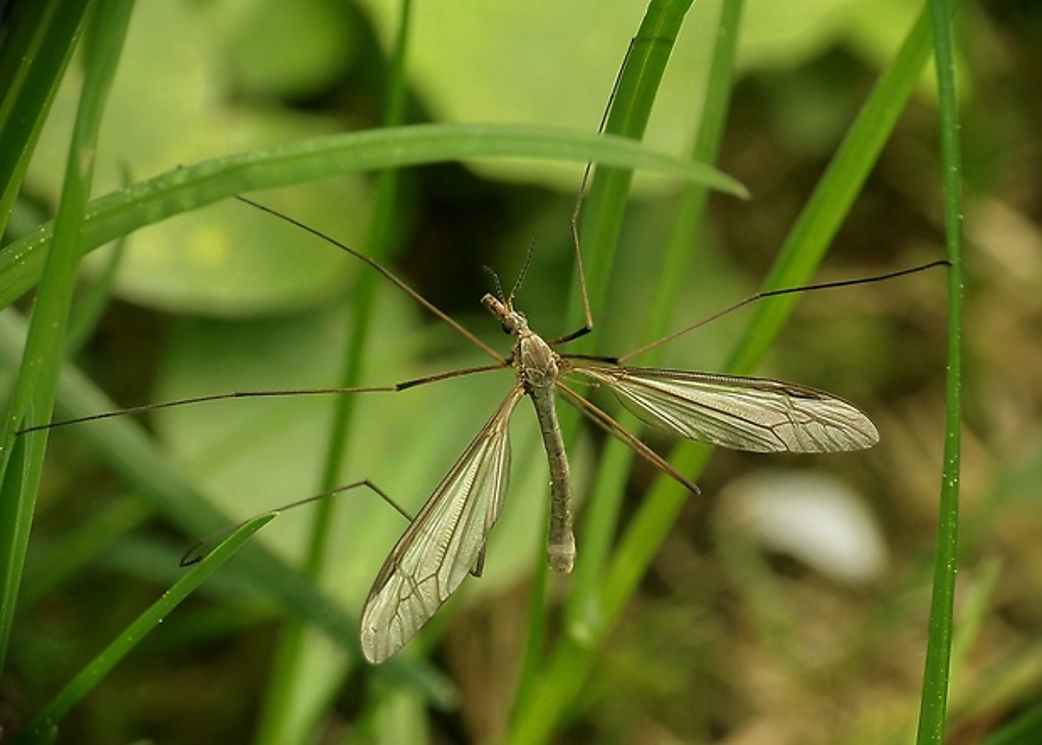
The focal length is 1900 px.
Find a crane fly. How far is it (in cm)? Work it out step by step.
Location: (543, 379)
Opposite edges: (194, 547), (933, 264)
Size in the image = √((933 − 194)² + (547 − 264)²) = 791 px
Actual size ≈ 4.6 cm
Distance = focal length × actual size ÷ size in the image = 1900 × 4.6 ÷ 791 = 11.0 cm
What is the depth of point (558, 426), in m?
0.116
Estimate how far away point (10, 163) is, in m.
0.089
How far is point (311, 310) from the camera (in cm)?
16.0
